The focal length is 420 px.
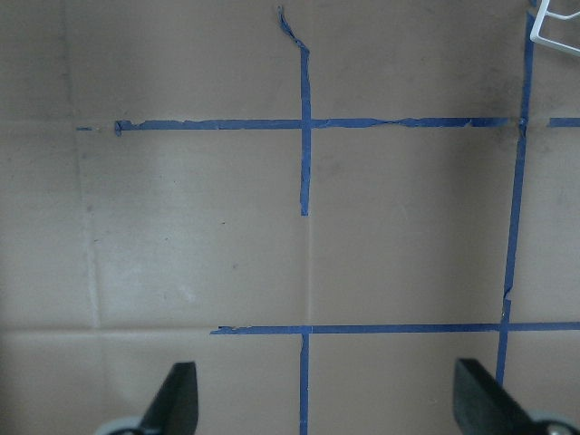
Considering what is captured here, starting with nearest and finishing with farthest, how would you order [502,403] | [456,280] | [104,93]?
[502,403], [104,93], [456,280]

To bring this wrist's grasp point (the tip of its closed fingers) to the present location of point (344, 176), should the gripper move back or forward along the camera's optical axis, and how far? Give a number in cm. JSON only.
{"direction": "forward", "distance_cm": 30.5}

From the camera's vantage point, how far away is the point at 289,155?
459mm

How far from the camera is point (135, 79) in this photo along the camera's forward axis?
1.455ft

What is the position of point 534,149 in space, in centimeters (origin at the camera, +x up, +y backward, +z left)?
(7.2, -46.1, -26.3)

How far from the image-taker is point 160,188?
0.465 m

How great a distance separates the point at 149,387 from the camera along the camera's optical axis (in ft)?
1.667

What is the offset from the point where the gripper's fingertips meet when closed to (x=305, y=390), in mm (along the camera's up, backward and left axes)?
(-154, -351, -2)

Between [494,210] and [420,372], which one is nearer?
[494,210]

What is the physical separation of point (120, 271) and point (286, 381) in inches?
9.30

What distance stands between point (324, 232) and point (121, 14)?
31.4 cm

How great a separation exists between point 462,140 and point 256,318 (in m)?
0.309

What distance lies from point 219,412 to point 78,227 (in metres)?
0.279

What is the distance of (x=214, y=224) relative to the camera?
47.2 centimetres

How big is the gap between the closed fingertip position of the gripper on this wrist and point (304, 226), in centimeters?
31.8

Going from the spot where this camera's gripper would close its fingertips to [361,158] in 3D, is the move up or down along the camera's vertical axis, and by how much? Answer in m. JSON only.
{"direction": "up", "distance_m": 0.122}

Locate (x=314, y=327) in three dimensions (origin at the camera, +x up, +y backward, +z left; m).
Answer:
(-0.134, -0.496, -0.023)

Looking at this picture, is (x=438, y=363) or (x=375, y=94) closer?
(x=375, y=94)

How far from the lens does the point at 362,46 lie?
440 millimetres

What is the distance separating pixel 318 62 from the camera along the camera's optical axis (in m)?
0.443

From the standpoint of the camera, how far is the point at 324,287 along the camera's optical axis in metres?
0.487

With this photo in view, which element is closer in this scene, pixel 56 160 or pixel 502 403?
pixel 502 403

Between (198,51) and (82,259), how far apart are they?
0.267 metres

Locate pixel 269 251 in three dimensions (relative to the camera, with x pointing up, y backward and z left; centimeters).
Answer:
(-4.2, -47.9, 2.9)

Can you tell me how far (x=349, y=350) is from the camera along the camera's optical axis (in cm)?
50.1

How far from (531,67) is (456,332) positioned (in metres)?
0.308

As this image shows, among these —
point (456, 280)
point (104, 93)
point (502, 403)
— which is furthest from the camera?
point (456, 280)
